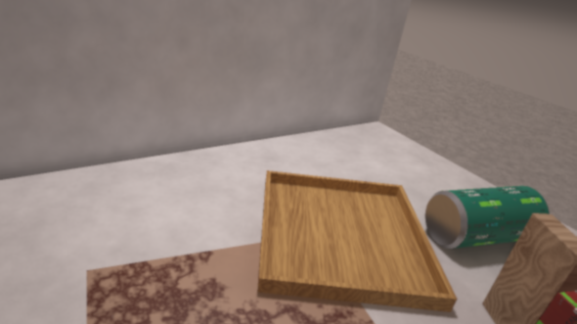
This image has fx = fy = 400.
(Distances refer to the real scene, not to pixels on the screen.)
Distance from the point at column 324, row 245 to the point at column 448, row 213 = 0.142 m
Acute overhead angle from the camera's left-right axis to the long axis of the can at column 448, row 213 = 18°
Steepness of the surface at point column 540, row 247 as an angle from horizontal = 90°
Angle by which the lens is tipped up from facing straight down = 62°
